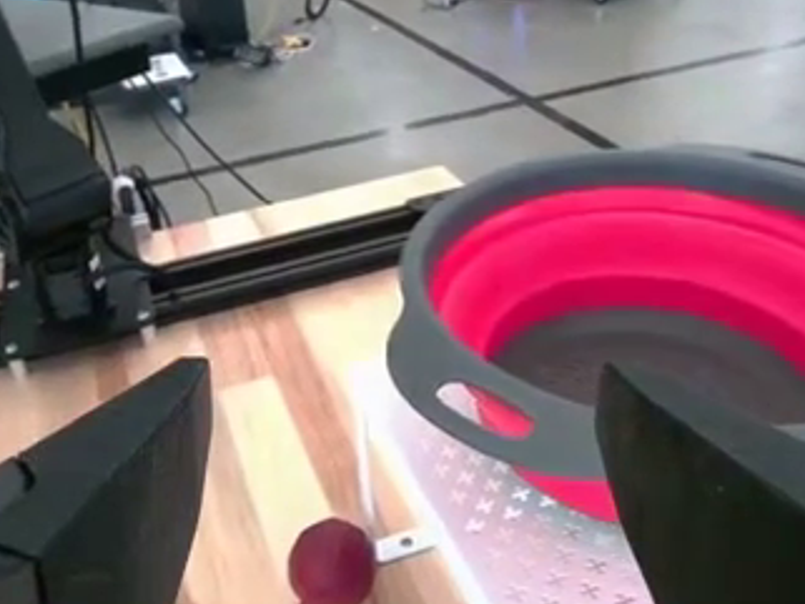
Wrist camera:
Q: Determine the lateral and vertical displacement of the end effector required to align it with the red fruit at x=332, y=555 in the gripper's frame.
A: left: 0.009 m / down: 0.243 m
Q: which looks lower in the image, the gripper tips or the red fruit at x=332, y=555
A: the red fruit at x=332, y=555
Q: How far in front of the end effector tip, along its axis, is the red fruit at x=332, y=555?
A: 0.246 m
